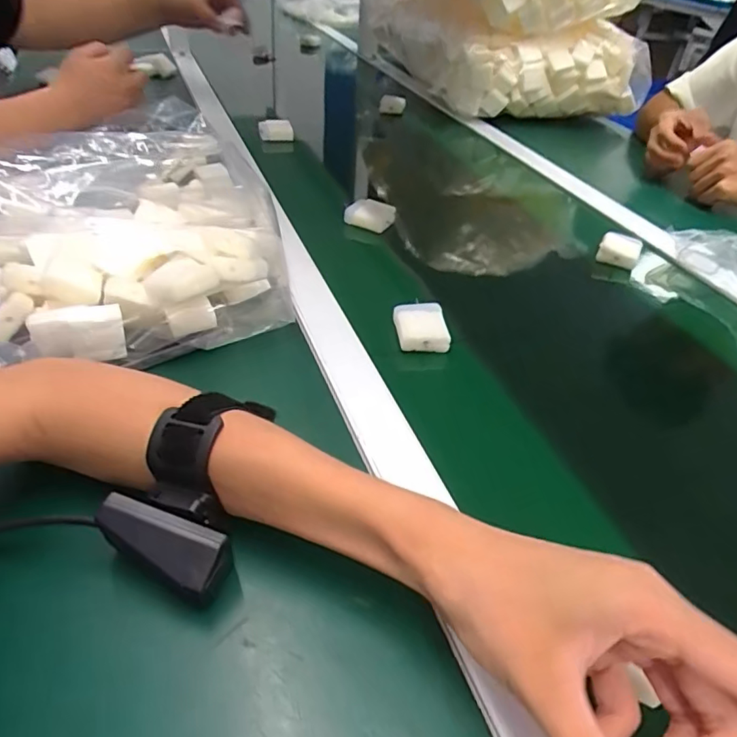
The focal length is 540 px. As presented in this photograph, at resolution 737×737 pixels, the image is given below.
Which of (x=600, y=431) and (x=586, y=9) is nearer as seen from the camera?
(x=586, y=9)

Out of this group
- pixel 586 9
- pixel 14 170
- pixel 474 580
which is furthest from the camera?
pixel 586 9

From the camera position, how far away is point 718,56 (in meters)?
0.91

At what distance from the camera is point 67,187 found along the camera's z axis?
0.59m

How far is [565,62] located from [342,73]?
1.29 m

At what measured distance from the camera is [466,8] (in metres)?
0.97

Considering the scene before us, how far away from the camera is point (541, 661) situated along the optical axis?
0.20m

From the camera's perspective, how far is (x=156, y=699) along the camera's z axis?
0.25 meters

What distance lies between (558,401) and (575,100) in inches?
22.02

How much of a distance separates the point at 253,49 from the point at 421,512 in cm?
122.5

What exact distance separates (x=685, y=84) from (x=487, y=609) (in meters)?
1.06

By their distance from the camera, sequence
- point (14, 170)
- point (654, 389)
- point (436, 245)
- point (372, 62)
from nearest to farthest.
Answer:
1. point (14, 170)
2. point (654, 389)
3. point (436, 245)
4. point (372, 62)

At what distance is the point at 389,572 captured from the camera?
252mm

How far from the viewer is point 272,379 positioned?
44.0 cm

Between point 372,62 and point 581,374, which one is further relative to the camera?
point 372,62

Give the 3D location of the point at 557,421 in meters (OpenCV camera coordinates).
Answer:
(0.386, 0.109, 1.087)

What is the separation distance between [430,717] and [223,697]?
97 mm

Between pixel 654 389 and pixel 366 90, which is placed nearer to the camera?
pixel 654 389

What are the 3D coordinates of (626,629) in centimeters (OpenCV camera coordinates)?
(9.4, 9.5, 19.1)

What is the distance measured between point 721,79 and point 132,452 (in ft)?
3.48

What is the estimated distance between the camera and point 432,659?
0.26 metres

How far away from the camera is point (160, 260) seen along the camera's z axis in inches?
17.51

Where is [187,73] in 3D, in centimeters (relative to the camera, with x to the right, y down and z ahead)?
(-39.9, -65.2, 120.1)
